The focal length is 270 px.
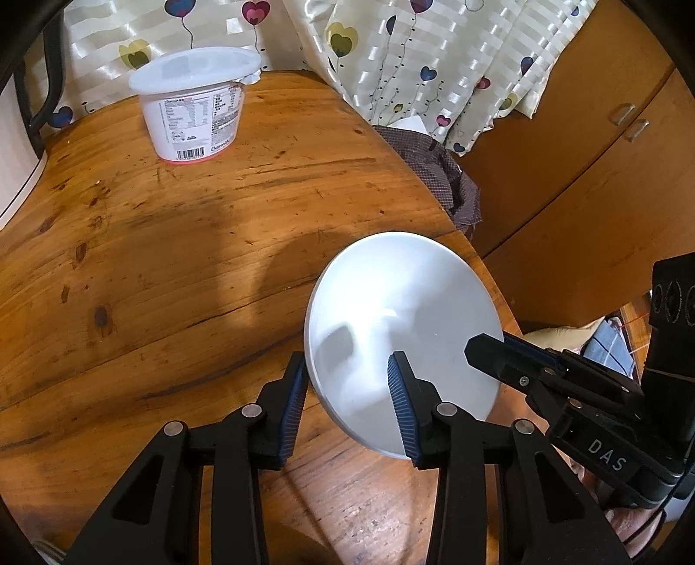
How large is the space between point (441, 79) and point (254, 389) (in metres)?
0.78

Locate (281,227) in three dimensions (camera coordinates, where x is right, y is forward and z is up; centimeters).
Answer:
(-4.9, 19.4, 4.9)

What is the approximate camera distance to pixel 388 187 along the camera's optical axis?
25.2 cm

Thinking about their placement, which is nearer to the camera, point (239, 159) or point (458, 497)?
point (458, 497)

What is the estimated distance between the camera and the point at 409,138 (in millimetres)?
535

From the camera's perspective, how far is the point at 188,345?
140 millimetres

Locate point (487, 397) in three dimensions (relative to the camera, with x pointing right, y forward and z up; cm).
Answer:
(8.0, 12.8, -6.0)

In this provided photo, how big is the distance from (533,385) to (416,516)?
124 millimetres

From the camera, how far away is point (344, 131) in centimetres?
27.8

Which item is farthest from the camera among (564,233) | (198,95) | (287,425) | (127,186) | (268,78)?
(564,233)

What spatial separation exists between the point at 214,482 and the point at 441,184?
2.051ft

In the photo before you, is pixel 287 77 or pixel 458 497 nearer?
pixel 458 497

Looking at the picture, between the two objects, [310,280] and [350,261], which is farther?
[310,280]

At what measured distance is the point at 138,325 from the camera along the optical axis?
0.434ft

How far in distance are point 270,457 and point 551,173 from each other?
887 mm

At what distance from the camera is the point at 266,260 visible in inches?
7.07

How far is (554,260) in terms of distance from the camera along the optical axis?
658 mm

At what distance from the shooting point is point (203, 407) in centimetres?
12.8

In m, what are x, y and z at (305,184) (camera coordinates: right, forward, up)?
(-0.035, 0.220, 0.094)

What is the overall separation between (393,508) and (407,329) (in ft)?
0.41

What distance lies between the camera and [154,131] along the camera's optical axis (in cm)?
15.4

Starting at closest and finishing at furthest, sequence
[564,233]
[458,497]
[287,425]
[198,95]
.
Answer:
1. [458,497]
2. [287,425]
3. [198,95]
4. [564,233]

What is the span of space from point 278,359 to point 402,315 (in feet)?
0.27
